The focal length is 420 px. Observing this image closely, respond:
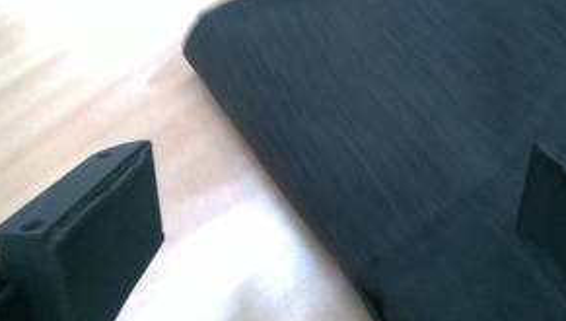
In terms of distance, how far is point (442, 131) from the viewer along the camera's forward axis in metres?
0.179

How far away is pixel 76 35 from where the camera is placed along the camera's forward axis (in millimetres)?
213

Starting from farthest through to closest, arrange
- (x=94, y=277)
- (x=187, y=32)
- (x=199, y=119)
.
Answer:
(x=187, y=32)
(x=199, y=119)
(x=94, y=277)

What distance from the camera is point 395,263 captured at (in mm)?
157

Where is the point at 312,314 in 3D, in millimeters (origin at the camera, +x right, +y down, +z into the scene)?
(11, 56, 151)

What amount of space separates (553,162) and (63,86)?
19.9 cm

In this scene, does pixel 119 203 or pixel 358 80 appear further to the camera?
pixel 358 80

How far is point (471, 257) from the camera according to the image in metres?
0.155

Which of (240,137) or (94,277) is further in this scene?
(240,137)

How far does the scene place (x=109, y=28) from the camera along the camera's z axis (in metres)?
0.214

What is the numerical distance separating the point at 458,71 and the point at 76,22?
18.7cm

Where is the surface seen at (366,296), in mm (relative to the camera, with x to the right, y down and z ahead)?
(30, 49, 149)

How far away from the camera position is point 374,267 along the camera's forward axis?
0.154 meters

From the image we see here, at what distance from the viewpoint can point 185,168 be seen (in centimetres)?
17.9

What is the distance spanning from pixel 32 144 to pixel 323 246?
0.434 ft

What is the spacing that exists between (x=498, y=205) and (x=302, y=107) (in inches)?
3.60

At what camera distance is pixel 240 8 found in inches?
8.38

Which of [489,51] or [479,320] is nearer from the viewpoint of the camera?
[479,320]

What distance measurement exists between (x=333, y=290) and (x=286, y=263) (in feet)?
0.066

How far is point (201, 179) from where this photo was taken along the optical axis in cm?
17.6

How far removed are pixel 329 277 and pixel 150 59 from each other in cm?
13.0

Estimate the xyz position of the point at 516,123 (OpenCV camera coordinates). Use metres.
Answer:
(0.103, -0.016, 0.179)

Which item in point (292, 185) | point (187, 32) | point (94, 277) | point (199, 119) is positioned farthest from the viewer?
point (187, 32)
